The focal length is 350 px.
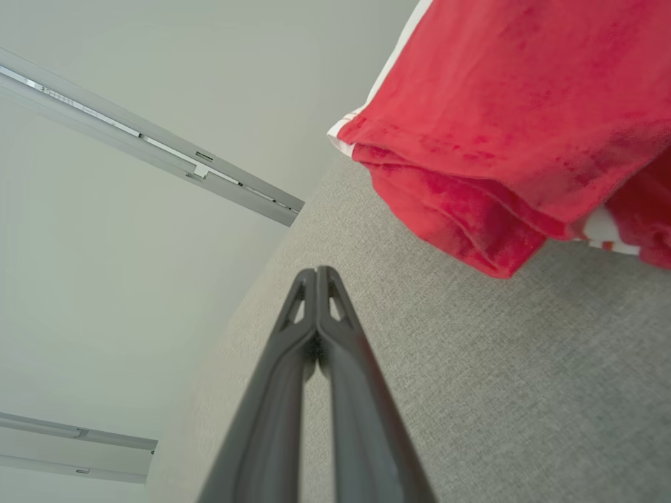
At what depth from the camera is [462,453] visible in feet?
0.51

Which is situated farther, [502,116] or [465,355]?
[465,355]

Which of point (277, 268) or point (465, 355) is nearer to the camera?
point (465, 355)

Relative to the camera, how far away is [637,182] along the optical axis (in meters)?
0.12

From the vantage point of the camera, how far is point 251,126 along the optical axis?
67.7 cm

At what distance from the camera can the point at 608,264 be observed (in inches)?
5.50

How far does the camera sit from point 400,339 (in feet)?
0.67

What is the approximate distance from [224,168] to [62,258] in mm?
428

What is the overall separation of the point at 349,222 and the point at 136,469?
1.32 metres

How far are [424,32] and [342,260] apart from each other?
0.556 feet

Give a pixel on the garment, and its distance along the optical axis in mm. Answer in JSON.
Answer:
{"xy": [528, 119], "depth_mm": 113}

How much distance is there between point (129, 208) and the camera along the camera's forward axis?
69.7 cm

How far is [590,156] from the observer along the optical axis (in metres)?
0.09

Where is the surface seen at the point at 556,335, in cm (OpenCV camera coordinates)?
(8.8, 3.4, 14.5)

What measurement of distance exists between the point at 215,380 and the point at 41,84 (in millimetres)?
597

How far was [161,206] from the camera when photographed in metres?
0.71

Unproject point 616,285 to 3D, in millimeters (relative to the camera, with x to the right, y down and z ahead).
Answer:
(105, 13, 136)

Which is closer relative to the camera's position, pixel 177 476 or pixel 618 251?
pixel 618 251
